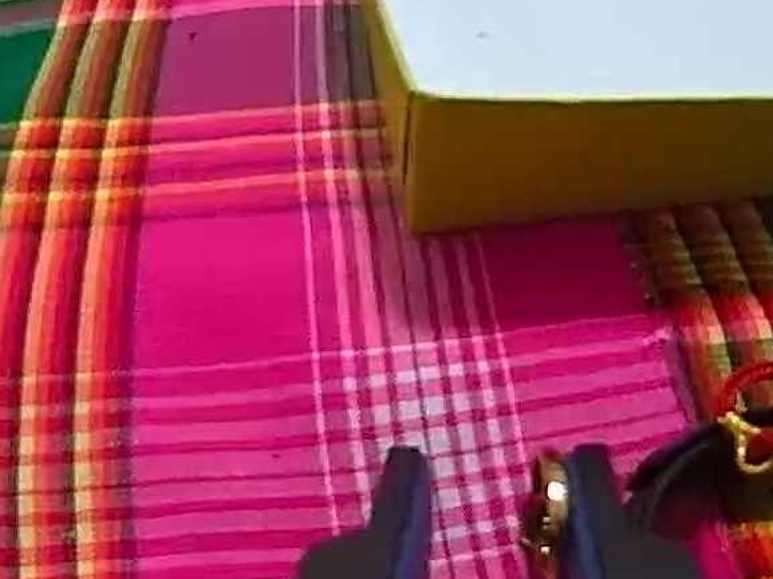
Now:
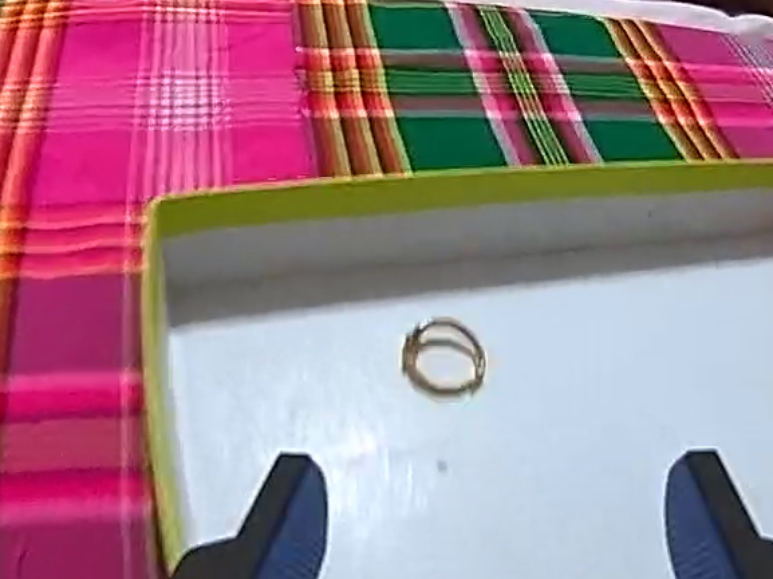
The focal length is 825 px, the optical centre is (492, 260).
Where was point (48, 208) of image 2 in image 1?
out of view
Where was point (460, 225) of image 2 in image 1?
out of view
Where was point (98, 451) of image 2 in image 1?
out of view
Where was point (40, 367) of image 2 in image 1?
out of view
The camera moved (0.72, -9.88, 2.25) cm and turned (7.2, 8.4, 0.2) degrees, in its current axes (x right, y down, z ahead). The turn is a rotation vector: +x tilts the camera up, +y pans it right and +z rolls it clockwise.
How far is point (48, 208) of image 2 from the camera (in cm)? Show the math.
Same point in image 1: out of view, so can't triangulate
Estimated depth ~ 22.6 cm
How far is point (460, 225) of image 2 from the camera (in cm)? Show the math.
Same point in image 1: out of view, so can't triangulate
Estimated depth ~ 24.0 cm
